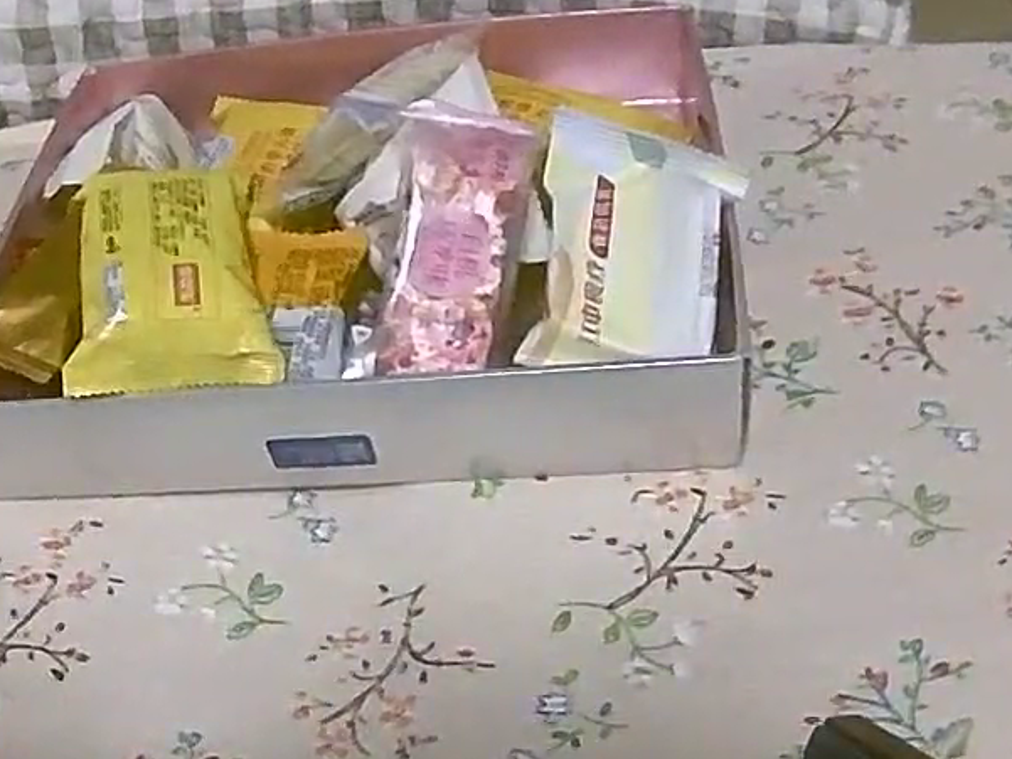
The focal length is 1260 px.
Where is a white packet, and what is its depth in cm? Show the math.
Position in the image: (637, 209)
Edge pixels: (552, 237), (719, 263)
Apparent span = √((719 - 552)² + (263 - 237)²) = 169 px
Real span ≈ 4.9 cm
Depth = focal length × real span / apparent span = 1260 × 4.9 / 169 = 36.5 cm
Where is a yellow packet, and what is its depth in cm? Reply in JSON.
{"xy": [169, 302], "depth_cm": 36.0}
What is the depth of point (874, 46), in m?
0.496
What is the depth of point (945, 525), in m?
0.335
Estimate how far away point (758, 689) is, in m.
0.311
